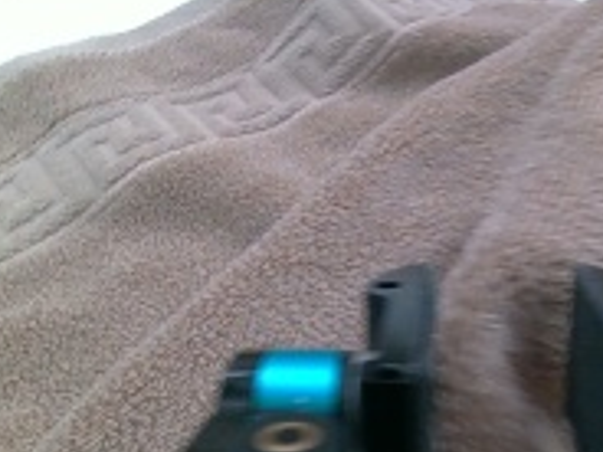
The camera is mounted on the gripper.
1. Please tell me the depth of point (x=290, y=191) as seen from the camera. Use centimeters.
26.8 centimeters.
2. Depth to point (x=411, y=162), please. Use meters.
0.212 meters.
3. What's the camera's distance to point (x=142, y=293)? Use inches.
9.8 inches.
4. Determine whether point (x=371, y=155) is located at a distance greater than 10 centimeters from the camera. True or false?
True.
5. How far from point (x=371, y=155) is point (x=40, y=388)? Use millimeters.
123 millimeters.
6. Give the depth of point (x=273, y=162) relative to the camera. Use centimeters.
28.2 centimeters.
